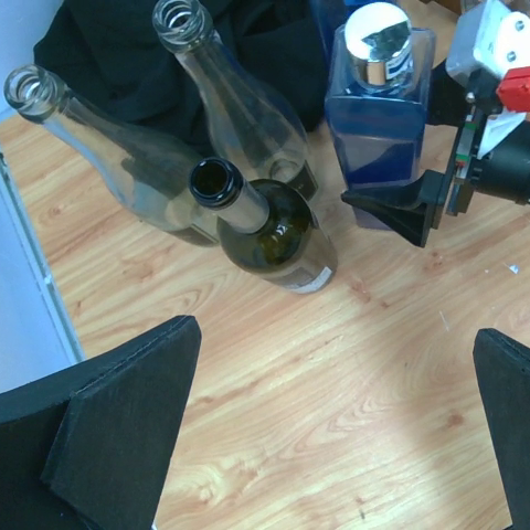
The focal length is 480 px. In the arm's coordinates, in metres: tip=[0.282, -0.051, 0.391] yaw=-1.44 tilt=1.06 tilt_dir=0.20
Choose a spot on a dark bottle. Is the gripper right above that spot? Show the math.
Dark bottle: at (277, 245)
Spot straight below the gripper: (384, 350)
Error right in the picture ≈ -0.067 m
Error up in the picture ≈ 0.070 m
Picture right, in the arm's axes = (cos(yaw), sin(yaw)) = (cos(-1.44), sin(-1.44)) = (0.130, -0.991)
Picture up, in the arm's axes = (-sin(yaw), cos(yaw)) = (0.991, 0.130)
Move = error right · picture right + error up · picture up = -0.067 · (0.130, -0.991) + 0.070 · (0.991, 0.130) = (0.061, 0.075) m
Goal = tip + move = (0.282, -0.051) + (0.061, 0.075) = (0.343, 0.024) m
Length of the move = √(0.061² + 0.075²) = 0.097 m
Lined up (within 0.02 m)? 0.097 ≥ 0.02, so no
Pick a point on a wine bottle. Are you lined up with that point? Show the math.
Wine bottle: at (144, 162)
Spot straight below the gripper: (384, 350)
Error right in the picture ≈ -0.177 m
Error up in the picture ≈ 0.138 m
Picture right, in the arm's axes = (cos(yaw), sin(yaw)) = (cos(-1.44), sin(-1.44)) = (0.130, -0.991)
Picture up, in the arm's axes = (-sin(yaw), cos(yaw)) = (0.991, 0.130)
Move = error right · picture right + error up · picture up = -0.177 · (0.130, -0.991) + 0.138 · (0.991, 0.130) = (0.114, 0.193) m
Goal = tip + move = (0.282, -0.051) + (0.114, 0.193) = (0.396, 0.142) m
Length of the move = √(0.114² + 0.193²) = 0.224 m
Lined up (within 0.02 m)? 0.224 ≥ 0.02, so no
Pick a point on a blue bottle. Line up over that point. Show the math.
Blue bottle: at (384, 50)
Spot straight below the gripper: (384, 350)
Error right in the picture ≈ 0.014 m
Error up in the picture ≈ 0.143 m
Picture right, in the arm's axes = (cos(yaw), sin(yaw)) = (cos(-1.44), sin(-1.44)) = (0.130, -0.991)
Picture up, in the arm's axes = (-sin(yaw), cos(yaw)) = (0.991, 0.130)
Move = error right · picture right + error up · picture up = 0.014 · (0.130, -0.991) + 0.143 · (0.991, 0.130) = (0.144, 0.005) m
Goal = tip + move = (0.282, -0.051) + (0.144, 0.005) = (0.426, -0.046) m
Length of the move = √(0.144² + 0.005²) = 0.144 m
Lined up already (within 0.02 m)? 0.144 ≥ 0.02, so no
